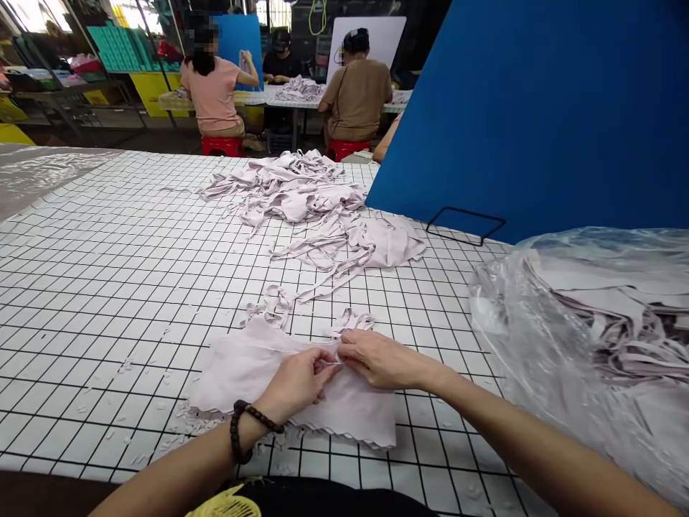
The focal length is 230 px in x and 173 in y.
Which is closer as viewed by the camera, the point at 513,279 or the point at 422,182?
the point at 513,279

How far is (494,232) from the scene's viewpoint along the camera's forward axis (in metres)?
0.74

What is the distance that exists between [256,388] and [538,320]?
0.45 meters

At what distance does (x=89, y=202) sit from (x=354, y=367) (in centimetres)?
96.7

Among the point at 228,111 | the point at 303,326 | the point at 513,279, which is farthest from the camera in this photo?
the point at 228,111

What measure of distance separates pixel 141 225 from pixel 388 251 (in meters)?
0.70

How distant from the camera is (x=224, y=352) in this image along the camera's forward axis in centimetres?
34.3

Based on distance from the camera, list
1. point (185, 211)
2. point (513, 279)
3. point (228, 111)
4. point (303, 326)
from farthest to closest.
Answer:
point (228, 111), point (185, 211), point (513, 279), point (303, 326)

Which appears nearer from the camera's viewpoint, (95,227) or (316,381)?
(316,381)

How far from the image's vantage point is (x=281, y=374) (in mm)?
303

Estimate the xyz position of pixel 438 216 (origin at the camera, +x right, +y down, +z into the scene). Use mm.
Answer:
(260, -163, 742)

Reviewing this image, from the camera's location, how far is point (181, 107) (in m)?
1.68

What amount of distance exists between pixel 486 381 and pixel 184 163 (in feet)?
4.08

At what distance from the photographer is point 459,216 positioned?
72.7 centimetres

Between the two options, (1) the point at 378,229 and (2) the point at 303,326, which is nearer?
(2) the point at 303,326

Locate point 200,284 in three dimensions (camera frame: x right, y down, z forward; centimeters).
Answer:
(-31.4, 7.6, 43.8)

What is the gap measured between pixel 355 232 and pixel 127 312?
582 mm

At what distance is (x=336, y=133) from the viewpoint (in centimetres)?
182.9

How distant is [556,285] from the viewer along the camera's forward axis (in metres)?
0.48

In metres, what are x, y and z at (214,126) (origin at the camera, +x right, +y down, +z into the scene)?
(-1.007, -1.380, 1.592)

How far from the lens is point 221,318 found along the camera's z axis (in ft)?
1.29

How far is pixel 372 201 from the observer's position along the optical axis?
2.439ft

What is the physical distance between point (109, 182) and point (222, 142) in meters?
1.47
